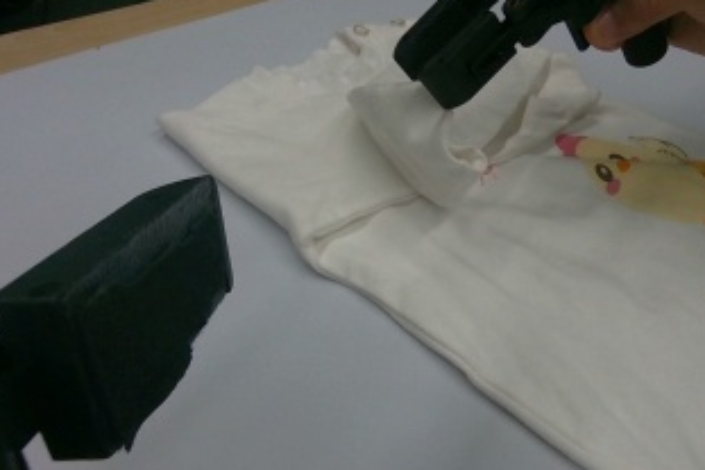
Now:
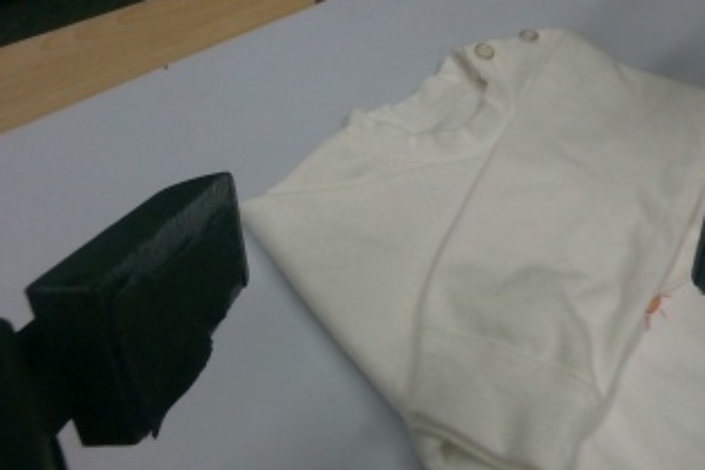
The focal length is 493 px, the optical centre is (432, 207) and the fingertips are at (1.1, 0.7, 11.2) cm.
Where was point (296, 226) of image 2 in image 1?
[206, 130]
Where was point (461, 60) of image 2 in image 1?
[343, 38]
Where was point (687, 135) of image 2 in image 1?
[516, 70]
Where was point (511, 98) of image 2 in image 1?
[381, 58]
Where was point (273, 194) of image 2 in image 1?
[189, 113]
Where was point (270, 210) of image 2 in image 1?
[187, 123]
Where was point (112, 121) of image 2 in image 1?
[51, 80]
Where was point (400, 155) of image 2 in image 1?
[292, 90]
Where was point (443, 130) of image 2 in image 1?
[326, 76]
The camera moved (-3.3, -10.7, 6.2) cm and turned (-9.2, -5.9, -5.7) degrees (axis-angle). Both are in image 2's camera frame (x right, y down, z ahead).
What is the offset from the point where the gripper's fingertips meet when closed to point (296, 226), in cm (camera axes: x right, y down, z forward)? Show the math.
Match in image 1: (206, 130)
Lens distortion: small
Without the rotation = (206, 130) rotated by (9.2, 5.9, 5.7) degrees = (269, 31)
Parallax in y = 31 - 226 = -195 px
Pixels from centre = 31 - 207 = -176 px
Depth = (focal length * move down - pixels from centre * move ahead) / parallax = (493 * (-10.7) - (-176) * 6.2) / (-195) = (-5275.1 - (-1091.2)) / (-195) = -4183.9 / (-195) = 21.5 cm
Right of the camera = (x - centre x) * depth / focal length = (296 - 432) * 21.5 / 493 = -5.9 cm
Down from the camera = (y - centre y) * depth / focal length = (226 - 207) * 21.5 / 493 = 0.8 cm
From the fingertips = (right, down, depth) - fingertips = (-5.9, 0.8, 21.5) - (1.1, 0.7, 11.2) = (-7.0, 0.1, 10.3) cm
Would closing now pinch that exact spot? no
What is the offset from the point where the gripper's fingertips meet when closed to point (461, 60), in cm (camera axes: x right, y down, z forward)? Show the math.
Match in image 1: (343, 38)
Lens distortion: small
Without the rotation = (343, 38) rotated by (9.2, 5.9, 5.7) degrees = (412, -60)
Parallax in y = -60 - 60 = -120 px
Pixels from centre = -60 - 207 = -267 px
Depth = (focal length * move down - pixels from centre * move ahead) / parallax = (493 * (-10.7) - (-267) * 6.2) / (-120) = (-5275.1 - (-1655.4)) / (-120) = -3619.7 / (-120) = 30.2 cm
Right of the camera = (x - centre x) * depth / focal length = (461 - 432) * 30.2 / 493 = 1.8 cm
Down from the camera = (y - centre y) * depth / focal length = (60 - 207) * 30.2 / 493 = -9.0 cm
From the fingertips = (right, down, depth) - fingertips = (1.8, -9.0, 30.2) - (1.1, 0.7, 11.2) = (0.7, -9.7, 19.0) cm
Would closing now pinch that exact spot? no
